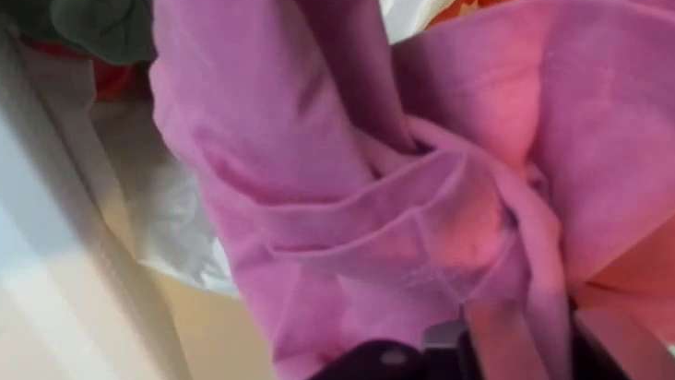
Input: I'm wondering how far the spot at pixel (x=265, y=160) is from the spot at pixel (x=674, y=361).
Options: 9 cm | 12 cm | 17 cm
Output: 9 cm
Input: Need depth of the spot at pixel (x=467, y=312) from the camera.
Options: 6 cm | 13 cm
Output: 13 cm
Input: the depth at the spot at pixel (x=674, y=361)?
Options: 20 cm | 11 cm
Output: 11 cm
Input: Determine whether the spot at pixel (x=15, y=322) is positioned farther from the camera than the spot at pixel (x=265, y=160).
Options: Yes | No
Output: Yes
